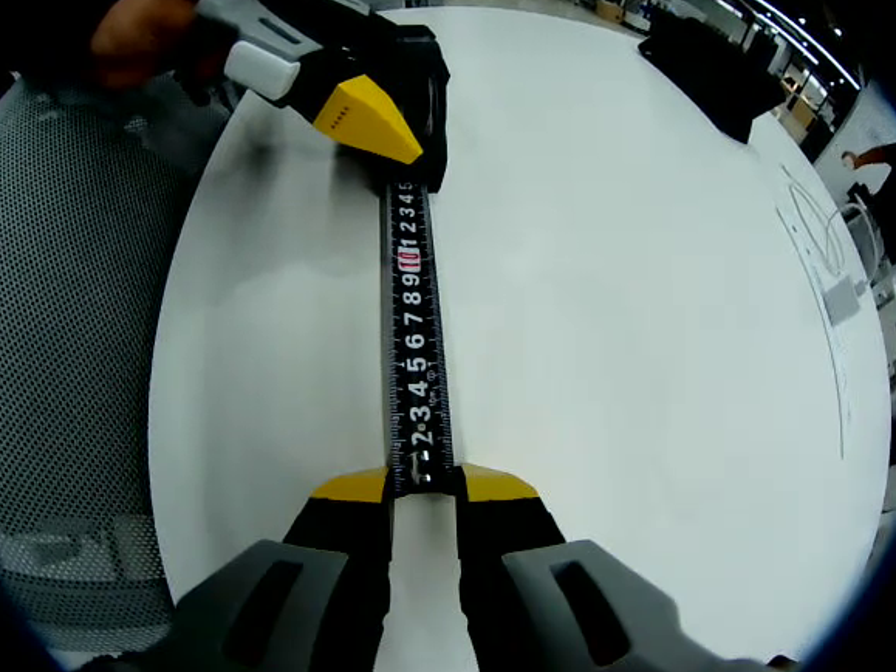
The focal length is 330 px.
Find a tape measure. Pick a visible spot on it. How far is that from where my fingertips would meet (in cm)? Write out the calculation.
Where the fingertips would meet: at (425, 463), depth ~ 12.5 cm
Tape measure: at (421, 445), depth ~ 11.8 cm
Ahead = object depth - fingertip depth = 11.8 - 12.5 = -0.7 cm
Right of the fingertips ~ -0.2 cm
Down from the fingertips ~ -1.2 cm
Total distance = sqrt(ahead**2 + right**2 + down**2) = sqrt((-0.7)**2 + (-0.2)**2 + (-1.2)**2) = 1.4 cm
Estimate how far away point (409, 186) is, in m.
0.171
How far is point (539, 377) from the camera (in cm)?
14.0
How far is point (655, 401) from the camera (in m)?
0.131
